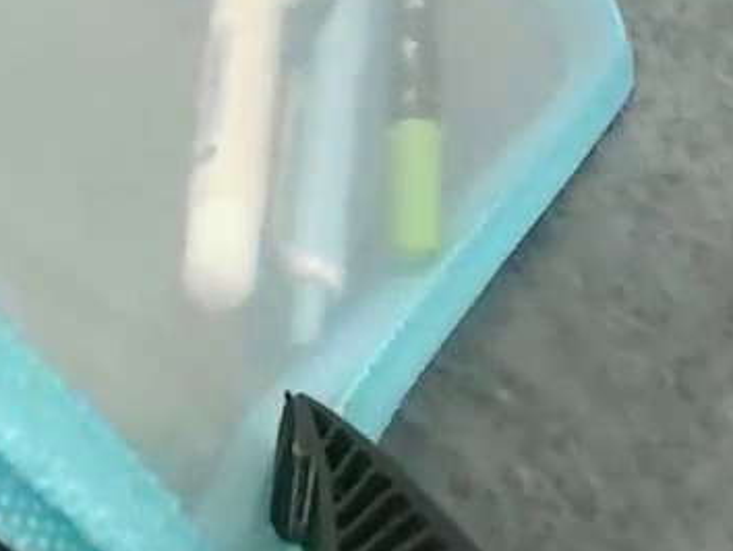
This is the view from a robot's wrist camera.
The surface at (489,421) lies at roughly 214 mm from the camera.
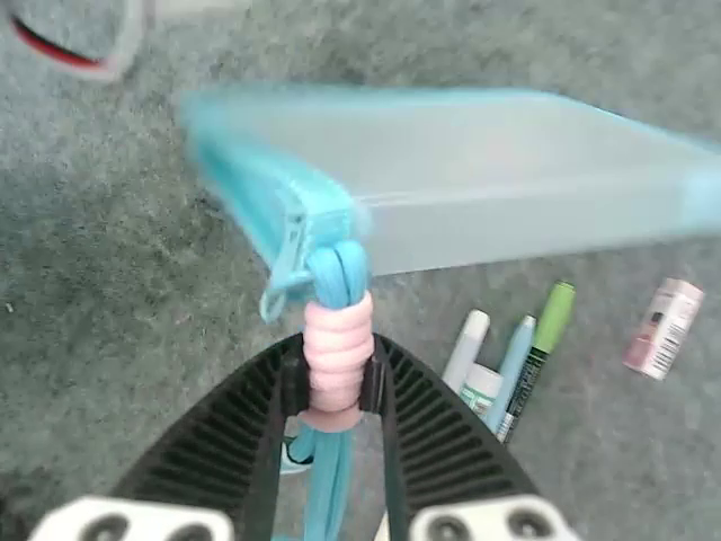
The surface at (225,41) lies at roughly 259 mm from the camera.
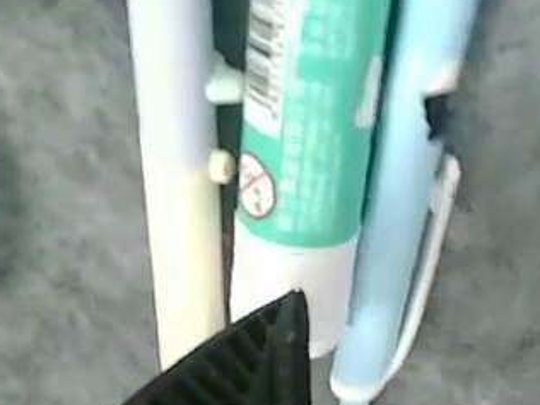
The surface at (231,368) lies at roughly 112 mm from the camera.
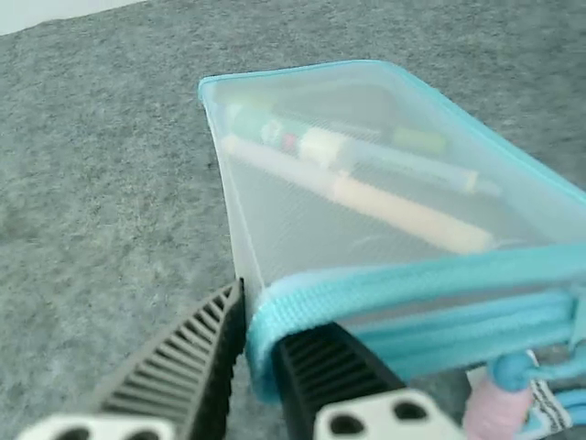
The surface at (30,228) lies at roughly 248 mm from the camera.
